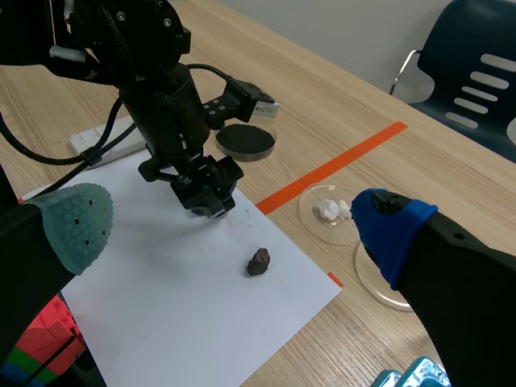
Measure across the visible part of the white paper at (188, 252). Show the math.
Physical size ≈ 21.5 cm
Edges: (91, 350), (244, 197)
Size in pixels = √((244 − 91)² + (350 − 197)²) = 216 px
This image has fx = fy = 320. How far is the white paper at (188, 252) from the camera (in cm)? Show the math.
Depth = focal length × physical size ÷ size in pixels = 320 × 21.5 ÷ 216 = 31.9 cm
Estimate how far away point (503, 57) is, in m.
0.94
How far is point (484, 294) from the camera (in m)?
0.07
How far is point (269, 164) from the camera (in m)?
0.43
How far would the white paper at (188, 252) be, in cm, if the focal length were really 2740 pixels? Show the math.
Depth = focal length × physical size ÷ size in pixels = 2740 × 21.5 ÷ 216 = 272.7 cm
